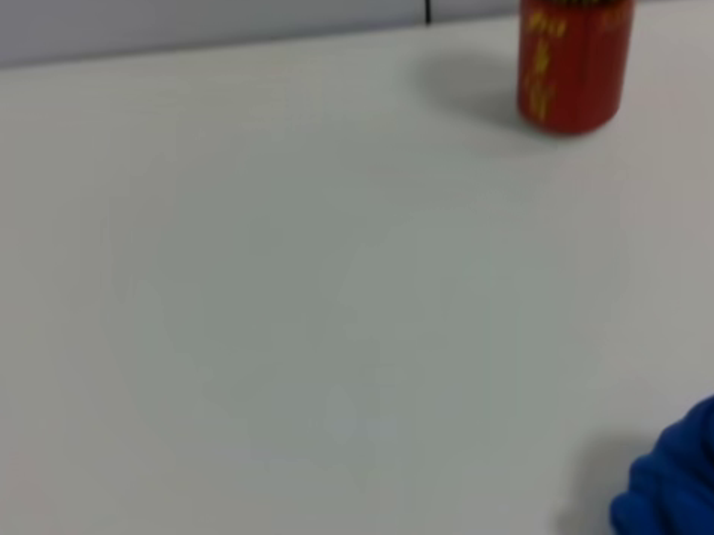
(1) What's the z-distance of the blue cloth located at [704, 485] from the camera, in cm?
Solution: 36.0 cm
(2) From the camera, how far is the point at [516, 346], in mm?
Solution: 469 mm
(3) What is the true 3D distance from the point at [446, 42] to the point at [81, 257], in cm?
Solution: 31.0 cm
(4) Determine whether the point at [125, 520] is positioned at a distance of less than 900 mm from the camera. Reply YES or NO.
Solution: YES
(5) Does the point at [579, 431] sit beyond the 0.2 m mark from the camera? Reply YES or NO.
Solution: YES
